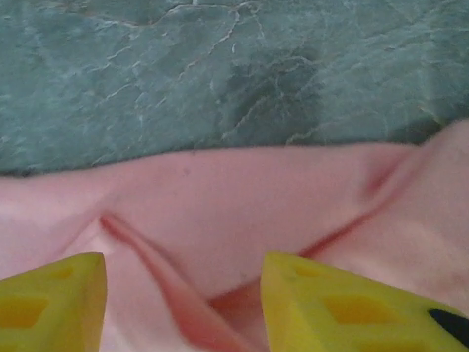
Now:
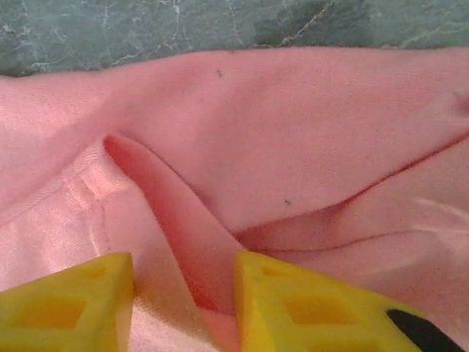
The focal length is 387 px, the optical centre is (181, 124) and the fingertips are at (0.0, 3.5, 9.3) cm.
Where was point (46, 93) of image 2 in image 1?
[49, 191]
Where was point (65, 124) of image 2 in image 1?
[66, 214]
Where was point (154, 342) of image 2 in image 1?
out of view
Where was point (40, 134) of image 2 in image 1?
[45, 224]
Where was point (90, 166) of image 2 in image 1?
[89, 241]
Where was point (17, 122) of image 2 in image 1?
[25, 216]
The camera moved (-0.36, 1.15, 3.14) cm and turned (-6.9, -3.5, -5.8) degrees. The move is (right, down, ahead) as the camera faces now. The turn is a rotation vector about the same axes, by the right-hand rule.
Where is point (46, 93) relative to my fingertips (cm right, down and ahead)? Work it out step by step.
In image 1: (49, 191)
Lens distortion: small
With the camera's turn undone = (49, 191) rotated by (6.9, 3.5, 5.8) degrees = (73, 131)
Parallax in y = 131 - 93 = 38 px
Pixels from centre = 131 - 124 = 7 px
Depth = (focal length * move down - pixels from centre * move ahead) / parallax = (387 * 1.15 - 7 * 3.14) / 38 = (445.05 - 21.98) / 38 = 423.07 / 38 = 11.1 cm
Right of the camera = (x - centre x) * depth / focal length = (46 - 181) * 11.1 / 387 = -3.9 cm
Down from the camera = (y - centre y) * depth / focal length = (93 - 124) * 11.1 / 387 = -0.9 cm
Offset = (right, down, depth) - fingertips = (-3.9, -0.9, 11.1) - (0.0, 3.5, 9.3) = (-3.9, -4.4, 1.8) cm
Would closing now pinch that exact spot? no
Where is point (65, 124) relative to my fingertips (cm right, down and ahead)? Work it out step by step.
In image 1: (66, 214)
Lens distortion: small
With the camera's turn undone = (66, 214) rotated by (6.9, 3.5, 5.8) degrees = (87, 155)
Parallax in y = 155 - 124 = 31 px
Pixels from centre = 155 - 124 = 31 px
Depth = (focal length * move down - pixels from centre * move ahead) / parallax = (387 * 1.15 - 31 * 3.14) / 31 = (445.05 - 97.34) / 31 = 347.71 / 31 = 11.2 cm
Right of the camera = (x - centre x) * depth / focal length = (65 - 181) * 11.2 / 387 = -3.4 cm
Down from the camera = (y - centre y) * depth / focal length = (124 - 124) * 11.2 / 387 = 0.0 cm
Offset = (right, down, depth) - fingertips = (-3.4, 0.0, 11.2) - (0.0, 3.5, 9.3) = (-3.4, -3.5, 1.9) cm
Would closing now pinch that exact spot? no
